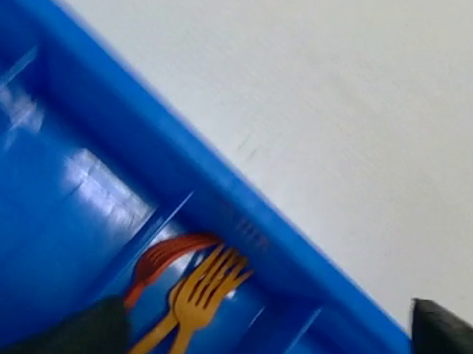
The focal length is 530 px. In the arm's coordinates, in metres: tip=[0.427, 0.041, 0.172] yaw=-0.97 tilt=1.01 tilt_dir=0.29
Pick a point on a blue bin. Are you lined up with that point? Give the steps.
Blue bin: at (27, 167)
Spot straight below the gripper: (157, 295)
Error right in the image ≈ -0.064 m
Error up in the image ≈ 0.064 m
Image right, in the arm's axes = (cos(yaw), sin(yaw)) = (cos(-0.97), sin(-0.97)) = (0.565, -0.825)
Image up, in the arm's axes = (-sin(yaw), cos(yaw)) = (0.825, 0.565)
Move = error right × image right + error up × image up = -0.064 × (0.565, -0.825) + 0.064 × (0.825, 0.565) = (0.017, 0.089) m
Goal = tip + move = (0.427, 0.041) + (0.017, 0.089) = (0.444, 0.130) m
Length of the move = √(0.017² + 0.089²) = 0.091 m
Lined up (within 0.02 m)? 0.091 ≥ 0.02, so no
